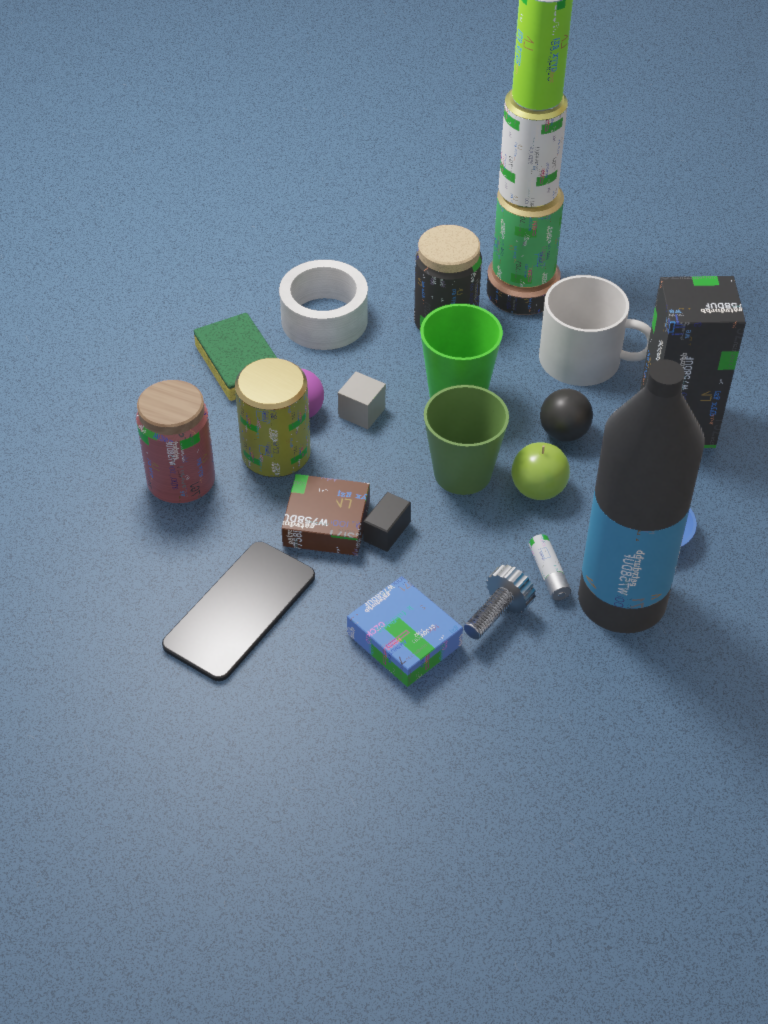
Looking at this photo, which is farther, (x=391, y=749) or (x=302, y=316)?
(x=302, y=316)

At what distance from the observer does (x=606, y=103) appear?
208.8cm

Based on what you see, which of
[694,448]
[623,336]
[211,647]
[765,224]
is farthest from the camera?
[765,224]

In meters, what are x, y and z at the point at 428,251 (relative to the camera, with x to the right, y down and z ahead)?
(0.049, -0.286, 1.708)

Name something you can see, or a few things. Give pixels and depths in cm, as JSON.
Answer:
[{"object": "can", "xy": [527, 242], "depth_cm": 173.6}]

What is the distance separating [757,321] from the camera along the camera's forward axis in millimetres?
1808

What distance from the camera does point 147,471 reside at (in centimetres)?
160.1

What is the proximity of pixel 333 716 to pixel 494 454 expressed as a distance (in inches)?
12.90

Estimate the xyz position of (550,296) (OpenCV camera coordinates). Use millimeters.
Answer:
(184, -239, 1725)

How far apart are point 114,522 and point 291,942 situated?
503mm

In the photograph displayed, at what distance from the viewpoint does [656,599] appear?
4.875ft

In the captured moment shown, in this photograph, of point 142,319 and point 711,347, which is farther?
point 142,319

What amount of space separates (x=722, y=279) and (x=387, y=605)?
18.79 inches

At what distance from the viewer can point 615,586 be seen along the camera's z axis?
1467mm

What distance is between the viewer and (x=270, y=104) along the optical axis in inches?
82.03

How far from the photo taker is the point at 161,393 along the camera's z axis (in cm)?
156.1

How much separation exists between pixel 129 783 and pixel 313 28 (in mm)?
1231

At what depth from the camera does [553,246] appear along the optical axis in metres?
1.757
